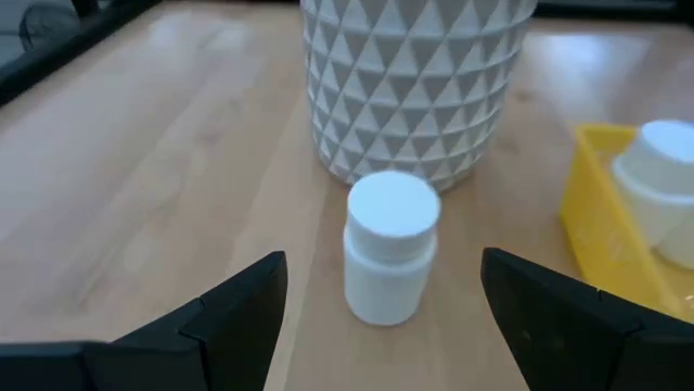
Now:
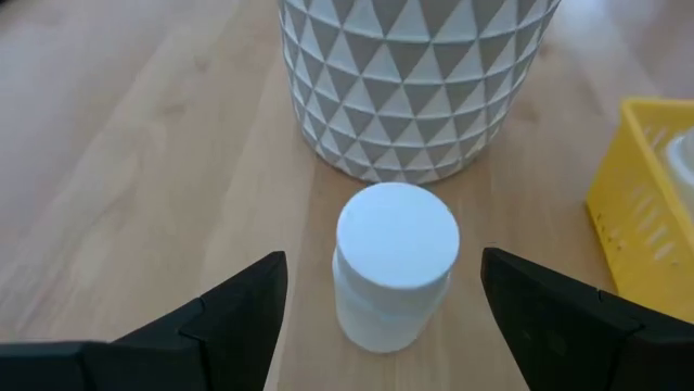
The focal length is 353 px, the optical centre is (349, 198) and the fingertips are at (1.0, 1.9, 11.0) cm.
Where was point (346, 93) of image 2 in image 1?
[356, 116]
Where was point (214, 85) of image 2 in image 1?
[245, 120]
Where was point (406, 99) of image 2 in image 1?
[402, 120]
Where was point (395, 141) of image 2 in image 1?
[394, 157]
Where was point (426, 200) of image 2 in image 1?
[417, 185]
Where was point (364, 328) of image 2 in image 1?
[369, 293]
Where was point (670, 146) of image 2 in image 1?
[615, 161]
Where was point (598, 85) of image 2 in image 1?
[567, 123]
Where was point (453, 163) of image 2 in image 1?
[444, 178]
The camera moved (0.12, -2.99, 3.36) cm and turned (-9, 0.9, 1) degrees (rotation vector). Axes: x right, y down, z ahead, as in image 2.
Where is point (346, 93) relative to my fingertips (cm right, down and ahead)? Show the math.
In image 1: (356, 116)
Lens distortion: small
Without the rotation = (356, 116) rotated by (9, -0.9, -1) degrees = (349, 55)
Disparity in y = 55 − 93 = -38 px
Pixels from centre = 55 − 198 = -143 px
Depth = (focal length × move down − pixels from centre × move ahead) ÷ disparity = (353 × (-2.99) − (-143) × 3.36) ÷ (-38) = (-1055.47 − (-480.48)) ÷ (-38) = -574.99 ÷ (-38) = 15.1 cm
Right of the camera = (x − centre x) × depth ÷ focal length = (346 − 349) × 15.1 ÷ 353 = -0.1 cm
Down from the camera = (y − centre y) × depth ÷ focal length = (93 − 198) × 15.1 ÷ 353 = -4.5 cm
Offset = (right, down, depth) − fingertips = (-0.1, -4.5, 15.1) − (1.0, 1.9, 11.0) = (-1.1, -6.4, 4.1) cm
Between the fingers? no
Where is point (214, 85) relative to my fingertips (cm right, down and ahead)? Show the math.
In image 1: (245, 120)
Lens distortion: small
Without the rotation = (245, 120) rotated by (9, -0.9, -1) degrees = (232, 61)
Disparity in y = 61 − 85 = -24 px
Pixels from centre = 61 − 198 = -137 px
Depth = (focal length × move down − pixels from centre × move ahead) ÷ disparity = (353 × (-2.99) − (-137) × 3.36) ÷ (-24) = (-1055.47 − (-460.32)) ÷ (-24) = -595.15 ÷ (-24) = 24.8 cm
Right of the camera ≈ -9.6 cm
Down from the camera ≈ -8.0 cm
Offset = (right, down, depth) − fingertips = (-9.6, -8.0, 24.8) − (1.0, 1.9, 11.0) = (-10.6, -9.9, 13.8) cm
Between the fingers? no
